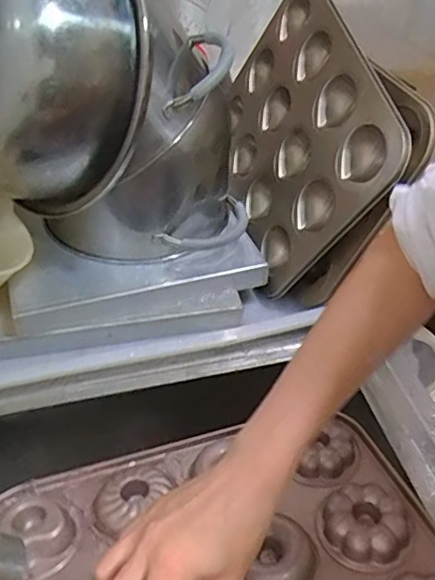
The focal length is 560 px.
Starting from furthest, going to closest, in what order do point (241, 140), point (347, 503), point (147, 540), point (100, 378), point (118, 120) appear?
1. point (241, 140)
2. point (100, 378)
3. point (118, 120)
4. point (347, 503)
5. point (147, 540)

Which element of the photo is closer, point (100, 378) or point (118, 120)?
point (118, 120)

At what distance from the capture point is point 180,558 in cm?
33.2

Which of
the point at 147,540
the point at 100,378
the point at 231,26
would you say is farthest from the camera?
the point at 231,26

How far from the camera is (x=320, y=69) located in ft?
2.121

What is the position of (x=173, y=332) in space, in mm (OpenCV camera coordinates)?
(-48, 46, 616)

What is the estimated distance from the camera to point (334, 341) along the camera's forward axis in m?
0.393

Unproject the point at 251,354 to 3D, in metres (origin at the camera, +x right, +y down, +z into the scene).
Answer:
(0.037, 0.071, 0.620)

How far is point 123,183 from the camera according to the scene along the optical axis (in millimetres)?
555

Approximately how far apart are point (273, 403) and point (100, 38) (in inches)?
13.09

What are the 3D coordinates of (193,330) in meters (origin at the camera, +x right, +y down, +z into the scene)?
(-0.027, 0.044, 0.617)

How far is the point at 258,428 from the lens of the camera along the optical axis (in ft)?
1.256

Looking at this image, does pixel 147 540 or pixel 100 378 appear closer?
pixel 147 540

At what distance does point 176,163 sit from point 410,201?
0.867ft

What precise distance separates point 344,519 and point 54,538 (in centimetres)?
22.7

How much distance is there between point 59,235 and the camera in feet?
2.100

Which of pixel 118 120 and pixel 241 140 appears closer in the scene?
pixel 118 120

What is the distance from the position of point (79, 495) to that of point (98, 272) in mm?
238

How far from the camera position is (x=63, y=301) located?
0.589 meters

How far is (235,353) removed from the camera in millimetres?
615

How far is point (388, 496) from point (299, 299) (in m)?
0.251

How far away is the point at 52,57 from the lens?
0.465 meters

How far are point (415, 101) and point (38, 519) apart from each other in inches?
19.99
